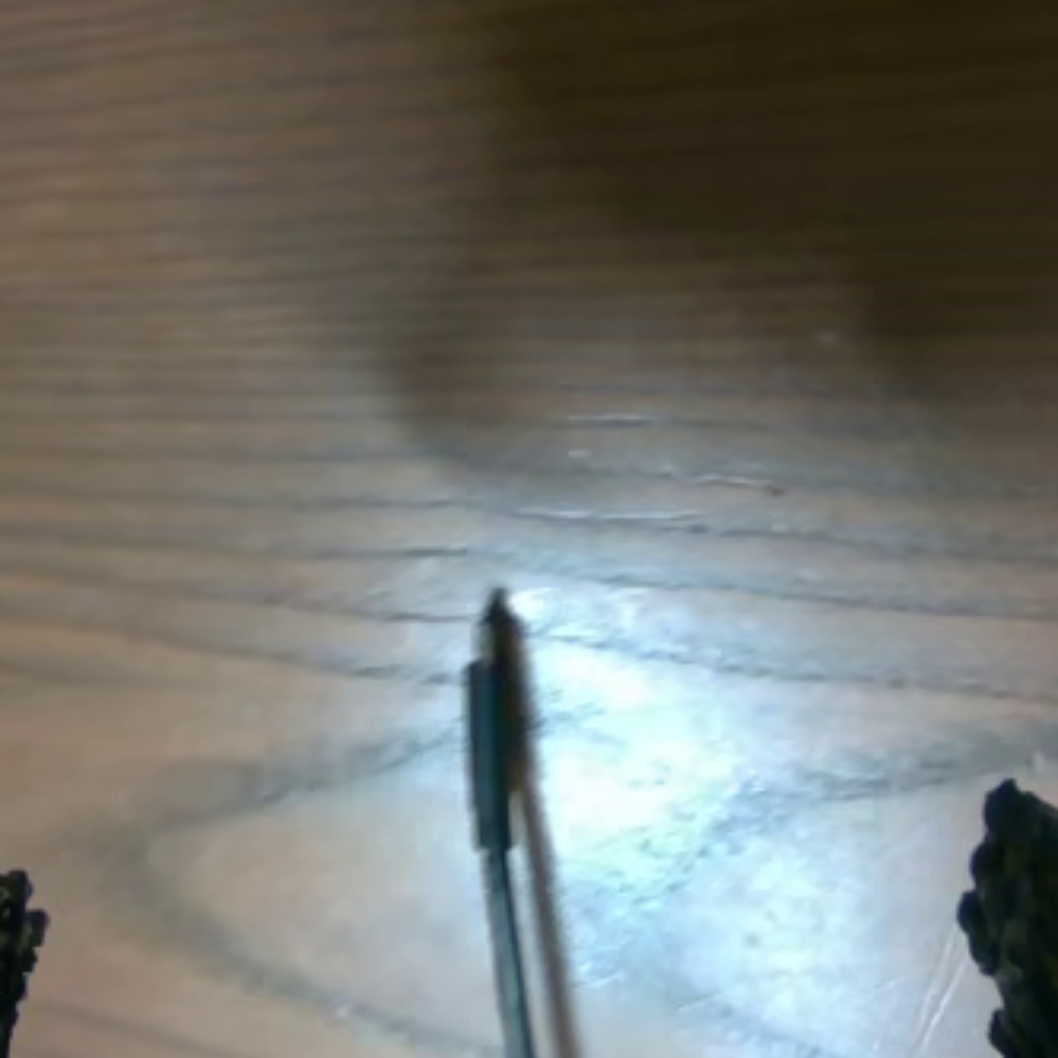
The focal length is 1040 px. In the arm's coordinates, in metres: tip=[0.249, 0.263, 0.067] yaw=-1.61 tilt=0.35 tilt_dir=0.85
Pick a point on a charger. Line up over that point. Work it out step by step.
Charger: pixel (497, 706)
Going straight down, the gripper lands at: (584, 670)
Error right in the picture ~ -0.014 m
Error up in the picture ~ -0.008 m
Picture right, in the arm's axes = (cos(yaw), sin(yaw)) = (cos(-1.61), sin(-1.61)) = (-0.039, -0.999)
Picture up, in the arm's axes = (-sin(yaw), cos(yaw)) = (0.999, -0.039)
Move = error right * picture right + error up * picture up = -0.014 * (-0.039, -0.999) + (-0.008) * (0.999, -0.039) = (-0.007, 0.014) m
Target = tip + move = (0.249, 0.263) + (-0.007, 0.014) = (0.242, 0.277) m
Length of the move = sqrt((-0.007)**2 + 0.014**2) = 0.016 m
Lined up already (within 0.02 m)? 0.016 < 0.02, so yes
